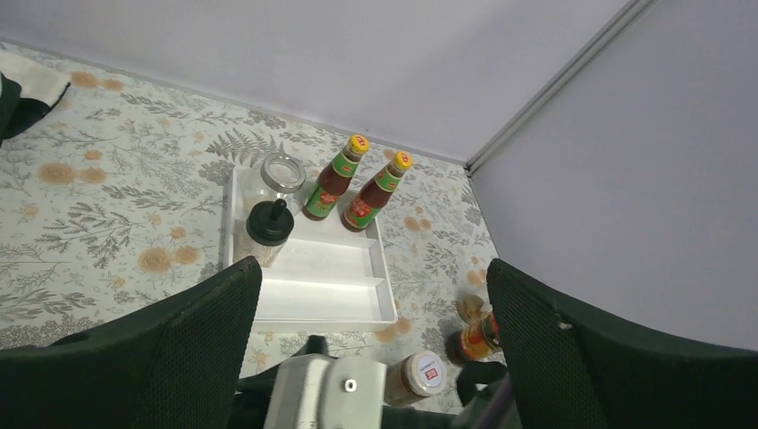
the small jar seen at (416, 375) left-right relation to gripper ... right
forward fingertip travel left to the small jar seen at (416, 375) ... 0.092 meters
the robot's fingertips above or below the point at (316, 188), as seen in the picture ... below
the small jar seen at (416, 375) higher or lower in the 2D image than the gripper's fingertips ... lower
